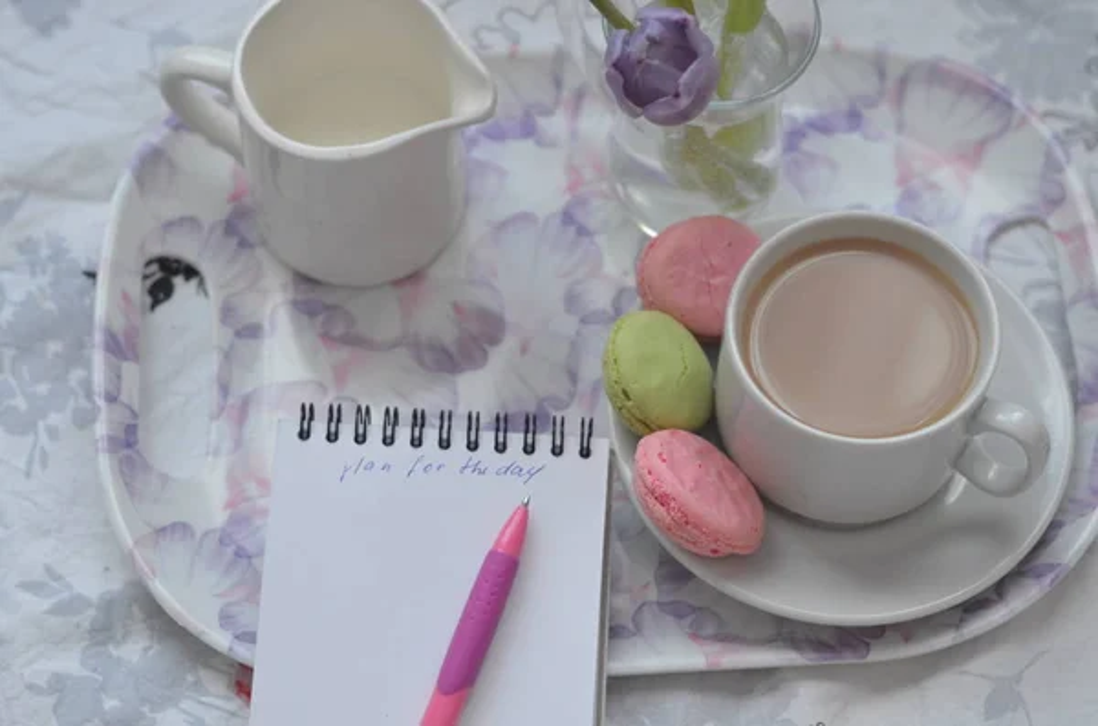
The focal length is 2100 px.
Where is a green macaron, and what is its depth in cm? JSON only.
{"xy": [657, 373], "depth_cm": 65.4}
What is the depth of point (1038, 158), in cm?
74.5
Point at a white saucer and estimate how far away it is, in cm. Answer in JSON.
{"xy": [915, 538], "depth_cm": 66.9}
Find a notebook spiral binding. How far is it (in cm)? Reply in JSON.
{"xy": [445, 430], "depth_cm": 69.0}
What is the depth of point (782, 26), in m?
0.685
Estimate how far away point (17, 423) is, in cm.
71.8
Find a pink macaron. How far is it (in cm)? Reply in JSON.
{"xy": [696, 494], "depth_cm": 63.7}
